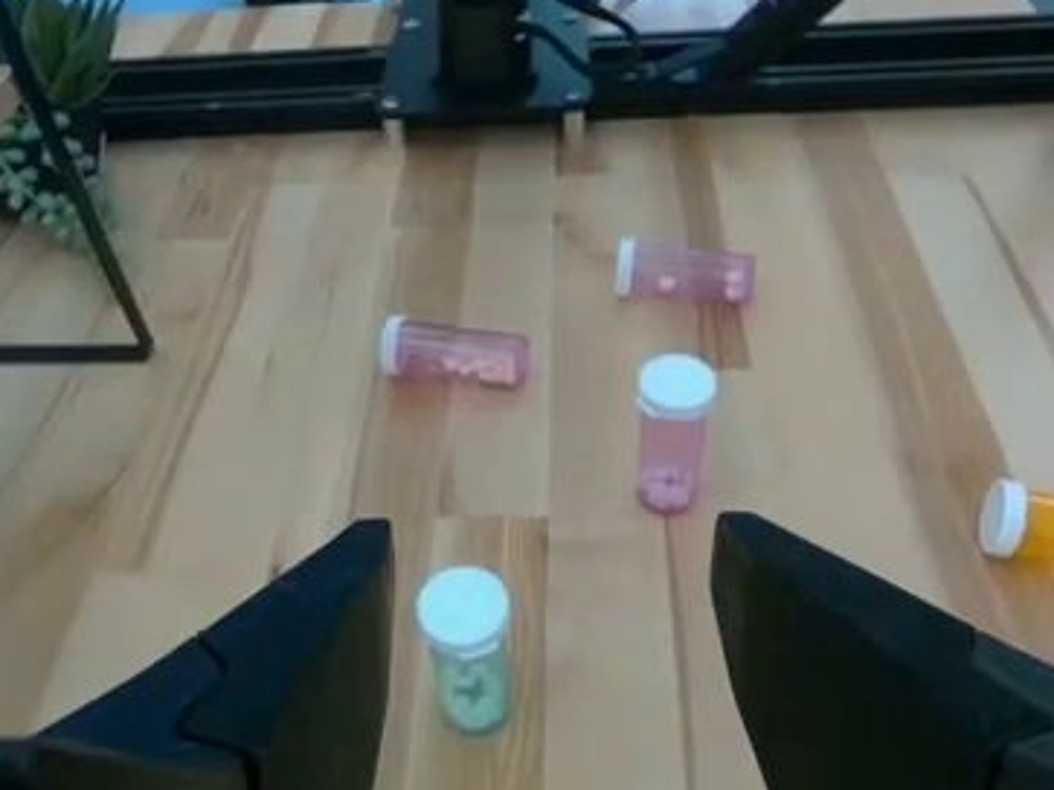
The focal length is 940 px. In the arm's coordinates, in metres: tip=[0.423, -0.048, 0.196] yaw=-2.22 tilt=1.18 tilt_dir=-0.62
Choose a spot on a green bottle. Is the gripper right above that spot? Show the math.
Green bottle: pixel (463, 649)
Where the gripper would land: below the image
Offset right in the image ≈ -0.021 m
Offset up in the image ≈ 0.078 m
Image right, in the arm's axes = (cos(yaw), sin(yaw)) = (cos(-2.22), sin(-2.22)) = (-0.605, -0.797)
Image up, in the arm's axes = (-sin(yaw), cos(yaw)) = (0.797, -0.605)
Move = offset right × image right + offset up × image up = -0.021 × (-0.605, -0.797) + 0.078 × (0.797, -0.605) = (0.075, -0.030) m
Goal = tip + move = (0.423, -0.048) + (0.075, -0.030) = (0.498, -0.078) m
Distance to move = √(0.075² + (-0.030)²) = 0.081 m
Lined up (within 0.02 m)? 0.081 ≥ 0.02, so no
